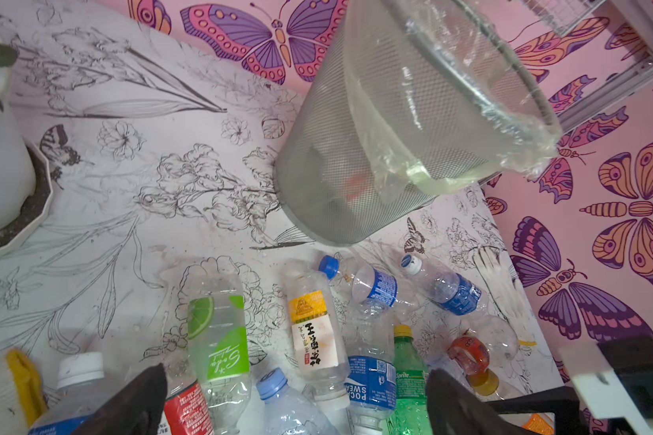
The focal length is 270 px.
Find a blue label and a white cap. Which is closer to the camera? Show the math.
Blue label: pixel (371, 388), depth ≈ 31.0 cm
White cap: pixel (81, 368), depth ≈ 21.7 cm
Compare the depths: 21.7 < 31.0
Answer: white cap
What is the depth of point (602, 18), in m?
0.515
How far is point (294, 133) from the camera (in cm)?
38.3
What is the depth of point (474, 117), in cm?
20.9
